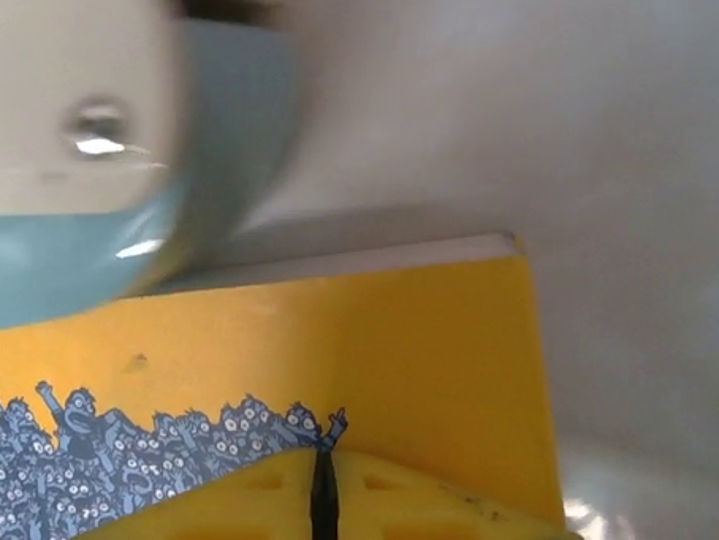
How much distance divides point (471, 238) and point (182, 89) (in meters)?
0.048

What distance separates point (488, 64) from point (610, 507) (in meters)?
0.071

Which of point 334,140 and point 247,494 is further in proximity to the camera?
point 334,140

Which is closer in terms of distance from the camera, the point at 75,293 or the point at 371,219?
the point at 75,293

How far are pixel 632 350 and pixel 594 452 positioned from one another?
0.017 m

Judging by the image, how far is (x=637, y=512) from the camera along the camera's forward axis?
0.100m

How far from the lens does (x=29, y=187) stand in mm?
69

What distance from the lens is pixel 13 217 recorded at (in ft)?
0.236

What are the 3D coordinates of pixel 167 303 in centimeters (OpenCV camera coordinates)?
(-3.0, 0.5, 9.5)

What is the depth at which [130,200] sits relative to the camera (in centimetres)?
6.8

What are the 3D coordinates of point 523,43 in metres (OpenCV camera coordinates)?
(0.023, -0.032, 0.088)

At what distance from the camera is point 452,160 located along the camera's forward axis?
9.4 cm

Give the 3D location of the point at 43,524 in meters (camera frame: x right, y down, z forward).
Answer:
(-0.056, 0.045, 0.109)

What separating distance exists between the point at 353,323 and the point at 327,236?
1.8 cm

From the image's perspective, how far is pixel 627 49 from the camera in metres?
0.085

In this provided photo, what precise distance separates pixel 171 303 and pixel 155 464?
0.092 ft

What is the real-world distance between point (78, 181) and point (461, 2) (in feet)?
0.192

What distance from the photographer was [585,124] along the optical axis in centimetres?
8.9

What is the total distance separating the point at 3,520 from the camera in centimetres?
11.1

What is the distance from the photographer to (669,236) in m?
0.089

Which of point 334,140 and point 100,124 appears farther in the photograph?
point 334,140
